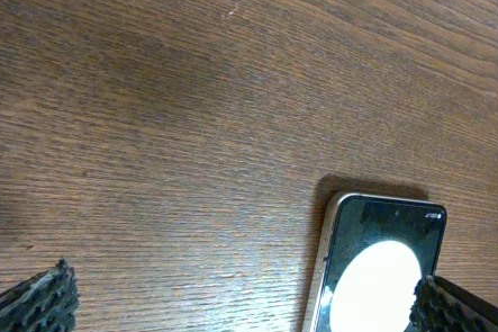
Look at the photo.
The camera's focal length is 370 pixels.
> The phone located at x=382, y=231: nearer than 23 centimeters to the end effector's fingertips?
Yep.
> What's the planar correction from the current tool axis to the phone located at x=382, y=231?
6.0 centimeters right, 2.8 centimeters down.
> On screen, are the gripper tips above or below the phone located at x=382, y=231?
Below.
